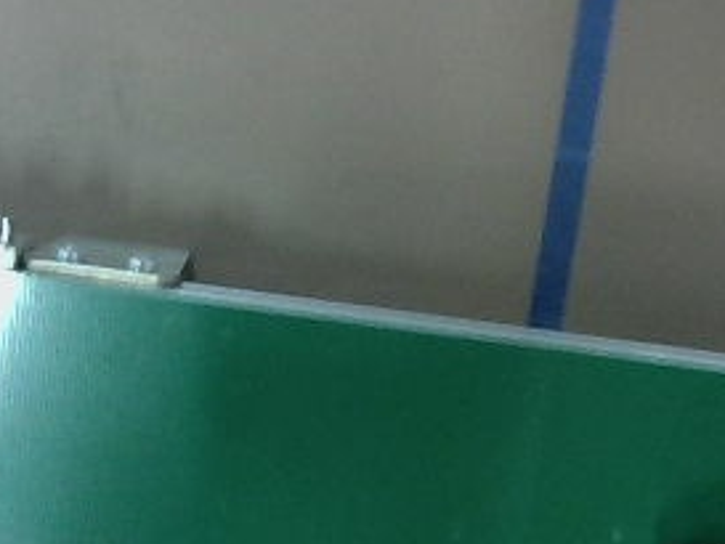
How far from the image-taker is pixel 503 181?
339mm

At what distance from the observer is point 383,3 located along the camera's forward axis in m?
0.332

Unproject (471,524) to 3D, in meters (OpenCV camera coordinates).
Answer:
(0.025, 0.057, 0.276)

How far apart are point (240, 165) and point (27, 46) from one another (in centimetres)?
6.4

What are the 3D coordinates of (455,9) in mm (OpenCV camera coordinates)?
(25, -70, 334)

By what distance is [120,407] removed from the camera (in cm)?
26.6

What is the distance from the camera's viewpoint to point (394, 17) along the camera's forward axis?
0.333 meters

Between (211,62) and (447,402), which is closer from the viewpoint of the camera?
(447,402)

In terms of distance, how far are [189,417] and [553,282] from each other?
12.1cm

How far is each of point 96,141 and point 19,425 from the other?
0.307 feet

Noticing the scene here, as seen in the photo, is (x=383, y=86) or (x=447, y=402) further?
(x=383, y=86)

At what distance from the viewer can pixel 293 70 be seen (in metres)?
0.331

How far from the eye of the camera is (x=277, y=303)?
26.8cm

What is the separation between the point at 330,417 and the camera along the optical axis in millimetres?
270

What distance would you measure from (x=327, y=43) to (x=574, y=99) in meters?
0.069

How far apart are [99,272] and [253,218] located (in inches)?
3.05

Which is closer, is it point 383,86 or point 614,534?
point 614,534

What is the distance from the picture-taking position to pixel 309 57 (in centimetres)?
33.1

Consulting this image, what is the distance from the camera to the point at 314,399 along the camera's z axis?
0.270m

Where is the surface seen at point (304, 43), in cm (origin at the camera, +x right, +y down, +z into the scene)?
(-1.6, -6.1, 33.1)

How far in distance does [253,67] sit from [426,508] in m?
0.129
